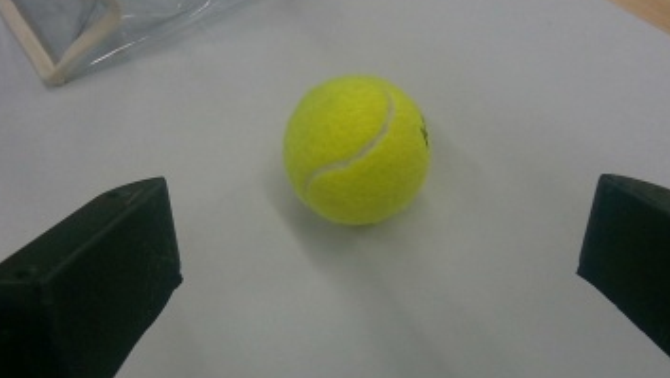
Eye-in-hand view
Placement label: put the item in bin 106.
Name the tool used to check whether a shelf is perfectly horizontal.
A spirit level
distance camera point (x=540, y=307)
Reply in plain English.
Close to 17.7 centimetres.
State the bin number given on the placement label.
Bin 106
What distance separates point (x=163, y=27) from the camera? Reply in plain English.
Its depth is about 30.1 centimetres.
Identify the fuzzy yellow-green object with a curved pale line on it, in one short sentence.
It is a tennis ball.
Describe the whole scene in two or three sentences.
A yellow-green tennis ball rests on a plain, pale surface between two dark gripper fingers. A clear, plastic-looking item with a beige edge is partly visible in the upper left corner.
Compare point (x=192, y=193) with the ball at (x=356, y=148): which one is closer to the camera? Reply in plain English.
Looks like the ball at (x=356, y=148).
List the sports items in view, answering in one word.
Ball
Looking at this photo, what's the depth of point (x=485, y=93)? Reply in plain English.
Close to 24.7 centimetres.
